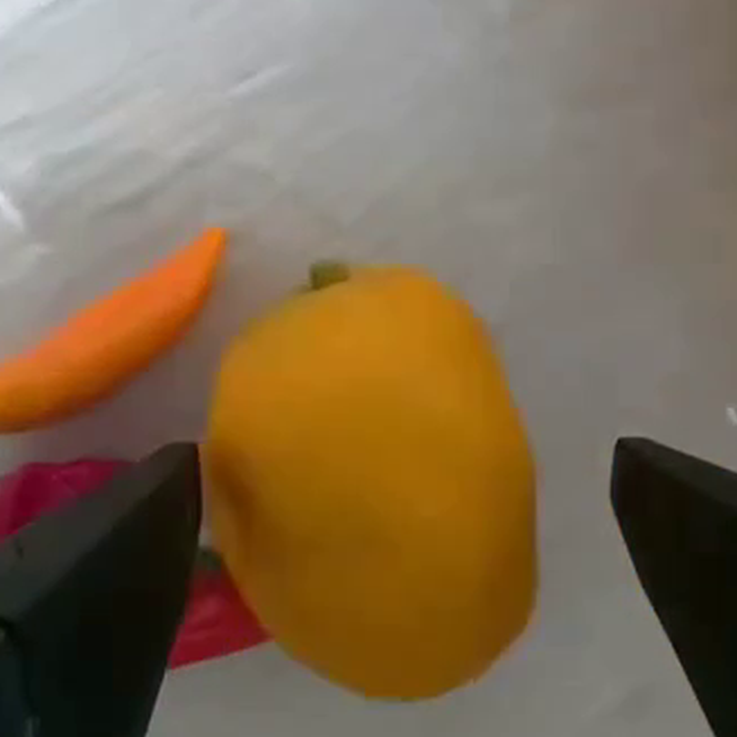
(1) Sideways adjustment for the orange carrot stick (centimetres)?
Solution: That's 5.5 cm to the left.
(2) Sideways adjustment for the yellow lemon-like fruit (centimetres)?
Solution: That's 0.5 cm to the left.
(3) Is the gripper going to be short of the orange carrot stick even after moving 4 cm in the direction it points? Return a boolean.
Solution: False
